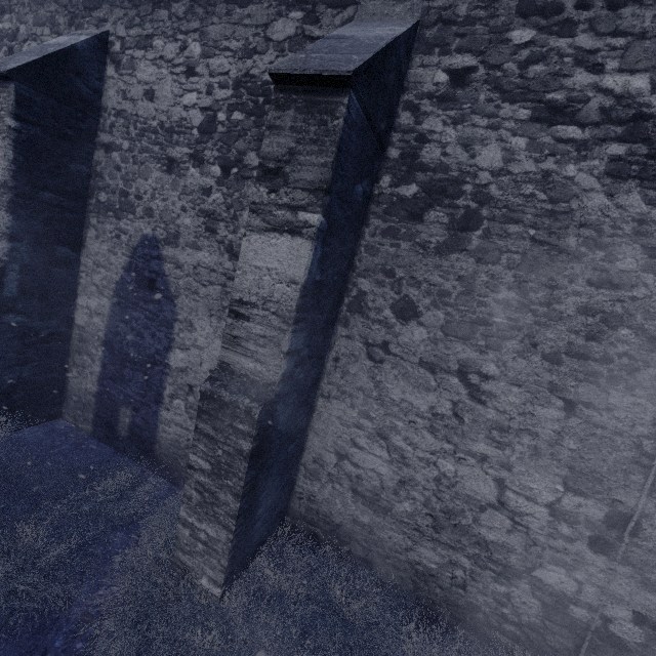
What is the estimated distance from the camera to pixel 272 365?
8.87ft

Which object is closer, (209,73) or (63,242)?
(209,73)

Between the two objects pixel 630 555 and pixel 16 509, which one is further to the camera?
pixel 16 509

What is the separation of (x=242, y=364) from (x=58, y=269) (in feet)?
13.3

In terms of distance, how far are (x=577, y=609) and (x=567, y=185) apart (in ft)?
12.4

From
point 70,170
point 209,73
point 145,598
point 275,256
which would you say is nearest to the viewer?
point 275,256

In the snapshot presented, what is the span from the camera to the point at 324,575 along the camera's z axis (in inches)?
139

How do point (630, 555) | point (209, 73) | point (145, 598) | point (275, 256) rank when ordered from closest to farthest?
point (275, 256), point (630, 555), point (145, 598), point (209, 73)

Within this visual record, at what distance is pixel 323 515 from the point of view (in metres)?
3.86

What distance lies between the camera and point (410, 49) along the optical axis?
10.2 feet

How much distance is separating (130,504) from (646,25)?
22.4 feet

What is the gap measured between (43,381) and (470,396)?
20.2 ft

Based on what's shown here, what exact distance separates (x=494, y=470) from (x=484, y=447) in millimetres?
238

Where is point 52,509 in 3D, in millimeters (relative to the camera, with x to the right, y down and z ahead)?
(-2958, 1955, 3525)

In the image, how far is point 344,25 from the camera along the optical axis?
11.0 feet

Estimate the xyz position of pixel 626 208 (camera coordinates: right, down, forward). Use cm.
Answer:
(242, -97, 265)

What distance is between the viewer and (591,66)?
267cm

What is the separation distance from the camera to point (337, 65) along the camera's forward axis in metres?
2.32

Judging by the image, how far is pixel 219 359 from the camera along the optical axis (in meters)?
2.90

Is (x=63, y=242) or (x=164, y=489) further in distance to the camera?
(x=63, y=242)

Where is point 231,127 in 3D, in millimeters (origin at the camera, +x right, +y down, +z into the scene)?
(-1163, -2407, 3939)

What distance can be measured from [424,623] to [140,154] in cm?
647

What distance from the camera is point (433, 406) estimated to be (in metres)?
3.31
